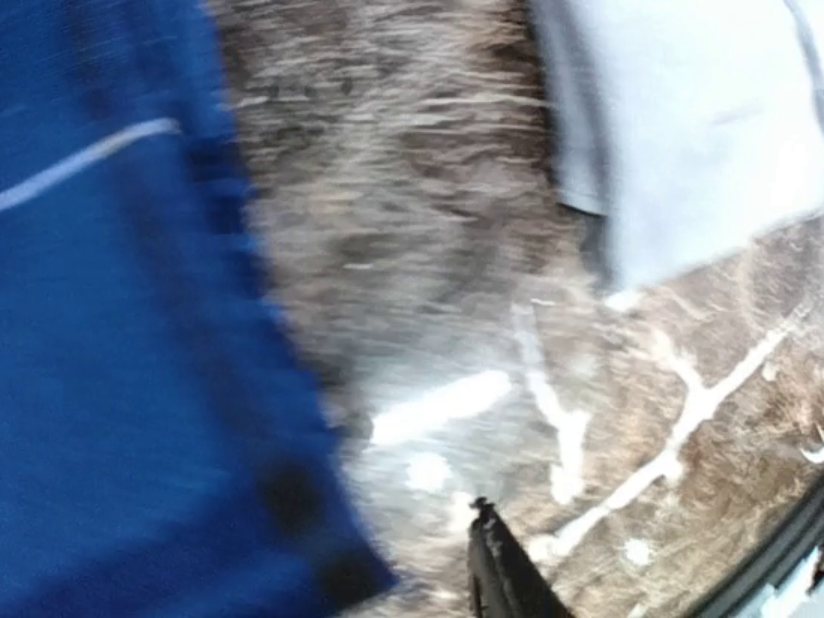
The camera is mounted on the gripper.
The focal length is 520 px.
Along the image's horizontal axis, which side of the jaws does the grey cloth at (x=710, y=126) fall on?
right
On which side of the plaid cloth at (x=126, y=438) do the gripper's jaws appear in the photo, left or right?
right
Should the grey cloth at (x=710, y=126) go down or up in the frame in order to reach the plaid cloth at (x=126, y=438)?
down
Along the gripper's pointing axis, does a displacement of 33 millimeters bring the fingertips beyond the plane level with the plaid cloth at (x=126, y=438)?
yes
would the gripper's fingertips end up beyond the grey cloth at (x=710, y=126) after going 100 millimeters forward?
yes
